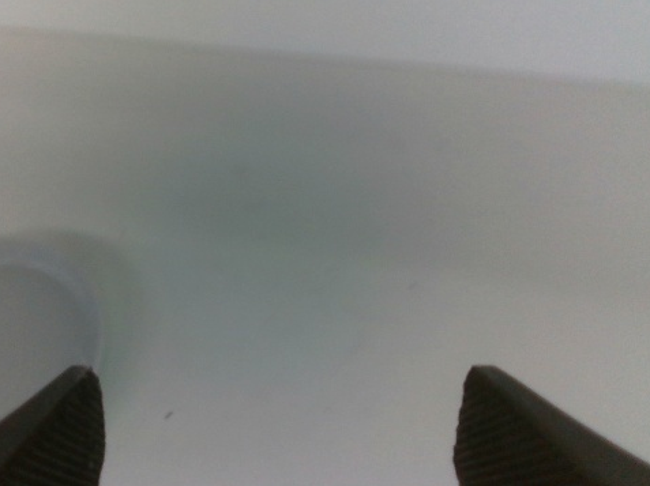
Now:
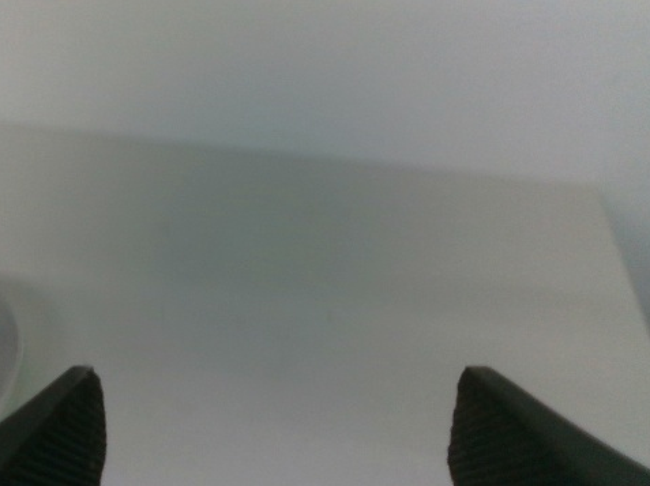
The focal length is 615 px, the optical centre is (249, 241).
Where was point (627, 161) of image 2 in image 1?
out of view
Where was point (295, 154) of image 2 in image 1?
[376, 103]
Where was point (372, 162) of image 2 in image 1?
[463, 112]
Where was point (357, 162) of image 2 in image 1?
[446, 112]
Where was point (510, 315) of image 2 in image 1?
[610, 308]
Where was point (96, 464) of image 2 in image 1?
on the gripper
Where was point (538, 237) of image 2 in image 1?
out of view
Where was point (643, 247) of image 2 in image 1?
out of view
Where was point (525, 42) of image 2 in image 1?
out of view
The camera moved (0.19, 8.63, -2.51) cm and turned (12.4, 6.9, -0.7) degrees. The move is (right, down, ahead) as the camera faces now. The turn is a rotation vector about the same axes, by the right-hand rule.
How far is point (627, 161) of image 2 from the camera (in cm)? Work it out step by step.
Same point in image 1: out of view, so can't triangulate
Depth by eye: about 56.9 cm
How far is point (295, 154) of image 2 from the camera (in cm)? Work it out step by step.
Same point in image 1: (376, 103)
Lens distortion: small
With the camera's turn undone = (376, 103) rotated by (-12.4, -6.9, 0.7) degrees = (299, 241)
Parallax in y = 241 - 154 = 87 px
Pixels from centre = 241 - 241 = 0 px
Depth = (focal length * move down - pixels from centre * move ahead) / parallax = (615 * 8.63 - 0 * (-2.51)) / 87 = (5307.45 - 0) / 87 = 5307.45 / 87 = 61.0 cm
